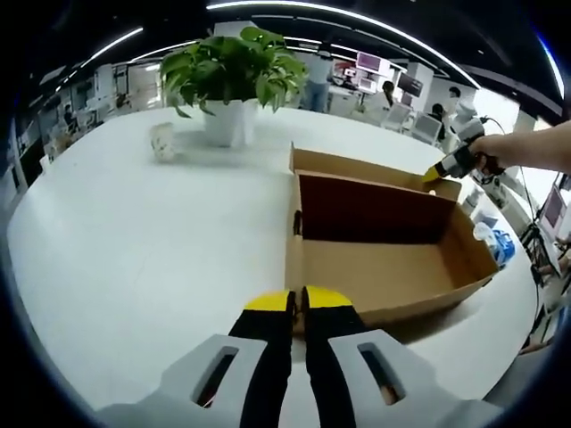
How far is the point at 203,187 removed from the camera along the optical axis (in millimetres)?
315

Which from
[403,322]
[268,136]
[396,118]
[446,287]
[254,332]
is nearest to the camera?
[254,332]

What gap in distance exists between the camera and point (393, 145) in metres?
0.697

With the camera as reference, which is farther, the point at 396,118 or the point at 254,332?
the point at 396,118

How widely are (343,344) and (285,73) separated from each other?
51.7 centimetres

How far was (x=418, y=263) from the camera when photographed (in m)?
0.241

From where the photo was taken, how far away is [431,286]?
8.15 inches

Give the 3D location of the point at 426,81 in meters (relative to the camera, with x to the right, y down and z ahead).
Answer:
(4.356, -4.095, 3.968)

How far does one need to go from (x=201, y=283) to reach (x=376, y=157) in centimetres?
56.9

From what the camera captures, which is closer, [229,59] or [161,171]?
[229,59]

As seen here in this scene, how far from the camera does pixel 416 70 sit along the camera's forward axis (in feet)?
12.622

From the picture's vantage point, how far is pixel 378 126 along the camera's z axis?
2.176 m

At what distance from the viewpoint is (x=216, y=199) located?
0.296 m

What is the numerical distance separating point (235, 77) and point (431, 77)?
7.077 m

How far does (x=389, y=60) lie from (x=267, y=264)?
7.328 m

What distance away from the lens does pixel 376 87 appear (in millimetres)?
2667

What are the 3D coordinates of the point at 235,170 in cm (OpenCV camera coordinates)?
(-11.9, -7.4, 36.8)

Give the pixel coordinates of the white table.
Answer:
[134,258]
